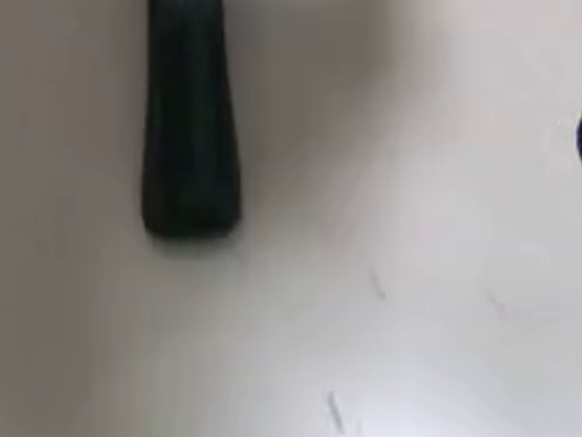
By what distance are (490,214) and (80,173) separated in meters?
0.094

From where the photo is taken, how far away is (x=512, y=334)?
215 millimetres

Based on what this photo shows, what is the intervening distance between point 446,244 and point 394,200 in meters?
0.016

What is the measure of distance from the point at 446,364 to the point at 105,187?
3.44 inches

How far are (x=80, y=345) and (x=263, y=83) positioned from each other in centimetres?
7.2

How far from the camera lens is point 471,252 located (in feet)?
0.699

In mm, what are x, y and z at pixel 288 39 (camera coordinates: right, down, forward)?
(-1, -40, 200)

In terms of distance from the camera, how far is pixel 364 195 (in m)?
0.208

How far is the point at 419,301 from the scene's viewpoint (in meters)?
0.212

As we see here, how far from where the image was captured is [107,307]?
201 millimetres

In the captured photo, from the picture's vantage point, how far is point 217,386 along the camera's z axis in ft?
0.673

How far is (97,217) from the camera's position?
200mm

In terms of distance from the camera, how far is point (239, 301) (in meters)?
0.206

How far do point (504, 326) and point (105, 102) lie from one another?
104mm

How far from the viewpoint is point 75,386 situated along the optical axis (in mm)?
200

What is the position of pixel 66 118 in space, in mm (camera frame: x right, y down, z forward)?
(-51, -23, 198)

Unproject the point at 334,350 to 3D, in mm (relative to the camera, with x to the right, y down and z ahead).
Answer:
(9, 30, 209)

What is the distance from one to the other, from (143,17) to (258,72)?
0.029 metres
